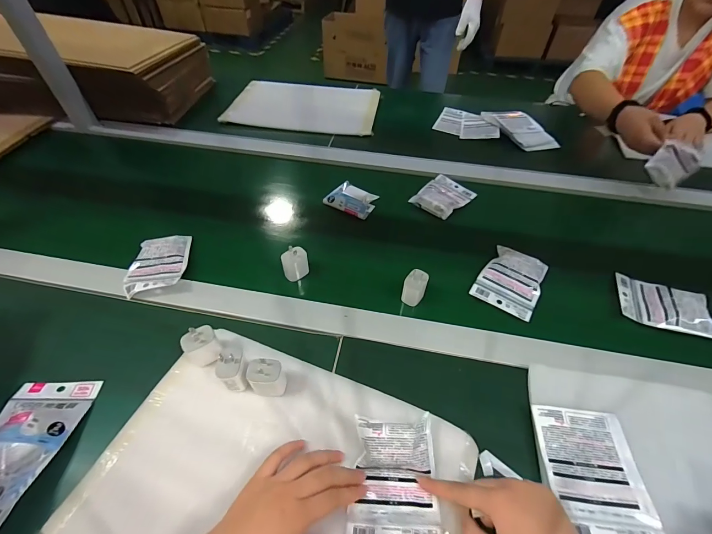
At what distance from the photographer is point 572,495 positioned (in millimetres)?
369

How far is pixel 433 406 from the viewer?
44.5 cm

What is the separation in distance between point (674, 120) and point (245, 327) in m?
1.118

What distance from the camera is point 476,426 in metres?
0.425

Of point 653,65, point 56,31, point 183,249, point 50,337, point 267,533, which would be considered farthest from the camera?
point 653,65

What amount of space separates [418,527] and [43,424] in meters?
0.440

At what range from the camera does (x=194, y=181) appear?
100.5 centimetres

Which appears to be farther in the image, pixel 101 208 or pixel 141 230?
pixel 141 230

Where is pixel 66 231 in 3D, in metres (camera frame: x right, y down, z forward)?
(-0.650, -0.081, 0.757)

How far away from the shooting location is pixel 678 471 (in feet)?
1.290

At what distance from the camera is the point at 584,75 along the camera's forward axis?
875mm

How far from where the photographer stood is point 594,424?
16.20 inches

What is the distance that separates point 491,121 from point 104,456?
1023 millimetres

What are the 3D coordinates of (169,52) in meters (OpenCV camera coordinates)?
(-0.474, -0.547, 0.856)

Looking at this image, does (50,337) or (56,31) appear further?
(56,31)

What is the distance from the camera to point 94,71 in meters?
0.795

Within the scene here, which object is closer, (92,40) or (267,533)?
(267,533)

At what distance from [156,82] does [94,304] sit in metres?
0.606

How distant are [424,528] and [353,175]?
75.6 cm

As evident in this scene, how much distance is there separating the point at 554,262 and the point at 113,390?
1095 mm

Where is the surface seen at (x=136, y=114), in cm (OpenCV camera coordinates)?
(-57.2, -39.8, 87.8)

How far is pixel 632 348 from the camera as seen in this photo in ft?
1.766

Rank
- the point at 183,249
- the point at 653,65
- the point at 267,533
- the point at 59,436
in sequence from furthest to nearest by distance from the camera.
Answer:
1. the point at 653,65
2. the point at 183,249
3. the point at 59,436
4. the point at 267,533
